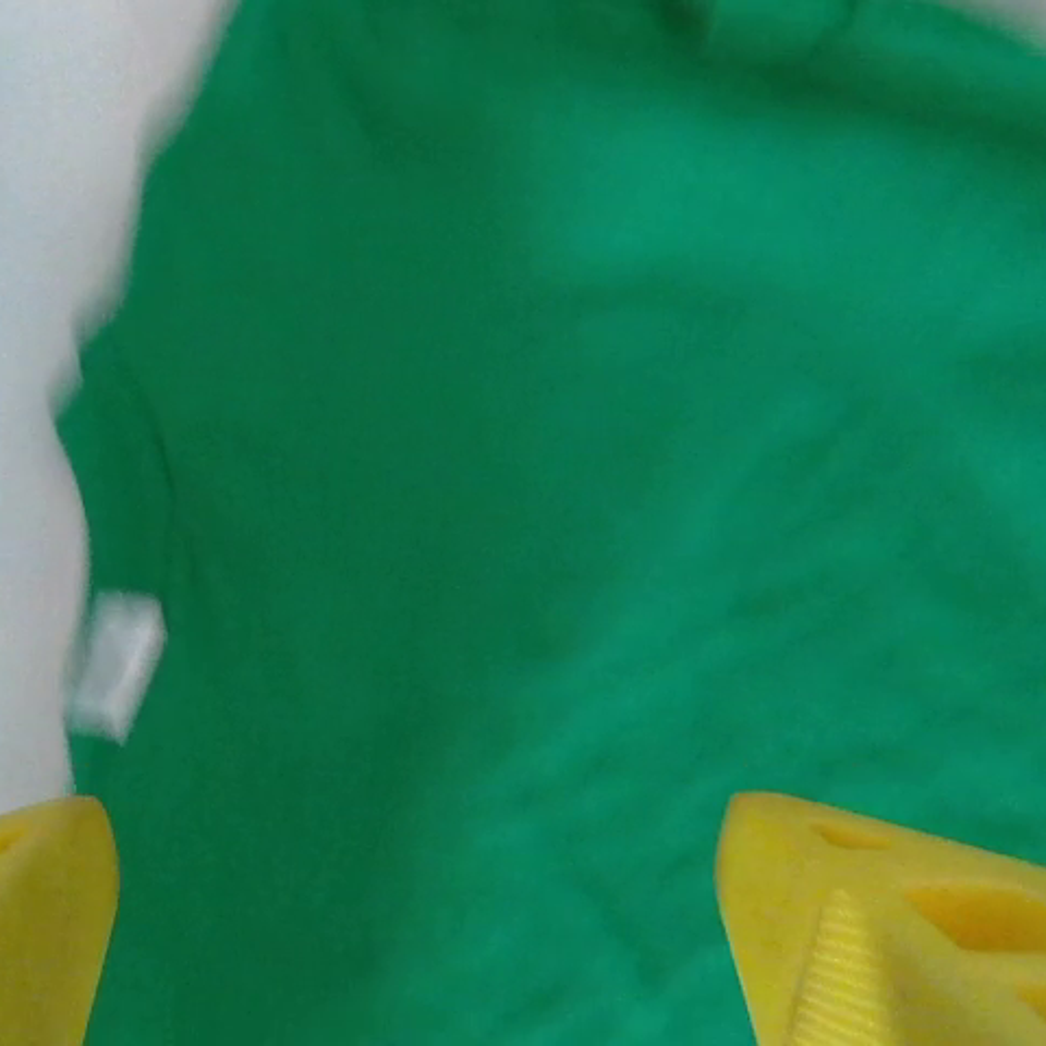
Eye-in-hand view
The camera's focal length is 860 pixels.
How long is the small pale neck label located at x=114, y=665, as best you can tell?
38mm

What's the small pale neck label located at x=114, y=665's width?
22mm

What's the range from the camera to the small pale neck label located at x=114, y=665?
225mm

